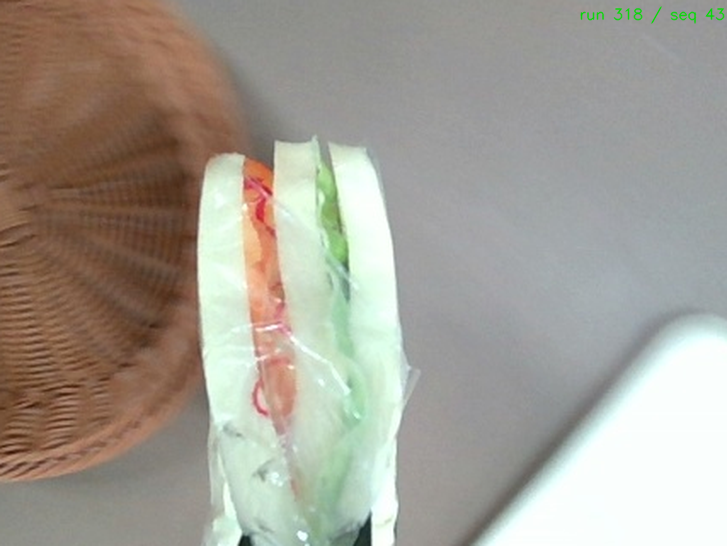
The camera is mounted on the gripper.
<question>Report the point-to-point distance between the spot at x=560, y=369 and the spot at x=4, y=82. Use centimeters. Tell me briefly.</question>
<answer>It comes to 35.5 cm.</answer>
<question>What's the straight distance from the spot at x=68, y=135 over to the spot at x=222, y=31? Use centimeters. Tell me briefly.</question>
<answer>Estimated: 10.1 cm.</answer>
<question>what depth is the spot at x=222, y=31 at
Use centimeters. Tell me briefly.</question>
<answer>Estimated at 37.0 cm.</answer>
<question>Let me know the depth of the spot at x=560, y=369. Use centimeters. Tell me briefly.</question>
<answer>Roughly 39.6 cm from the viewpoint.</answer>
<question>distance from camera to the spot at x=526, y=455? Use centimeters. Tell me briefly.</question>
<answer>Depth: 40.4 cm.</answer>
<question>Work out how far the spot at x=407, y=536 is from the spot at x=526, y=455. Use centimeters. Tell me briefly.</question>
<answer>Somewhere around 9.3 cm.</answer>
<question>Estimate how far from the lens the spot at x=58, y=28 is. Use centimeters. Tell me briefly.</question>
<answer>35.8 cm from the camera.</answer>
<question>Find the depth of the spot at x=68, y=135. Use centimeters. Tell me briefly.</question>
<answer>The camera is 36.7 cm from the spot at x=68, y=135.</answer>
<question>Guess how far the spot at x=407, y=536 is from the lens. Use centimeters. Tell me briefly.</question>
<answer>41.3 cm from the camera.</answer>
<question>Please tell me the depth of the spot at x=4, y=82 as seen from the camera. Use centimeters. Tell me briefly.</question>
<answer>Around 36.4 cm.</answer>
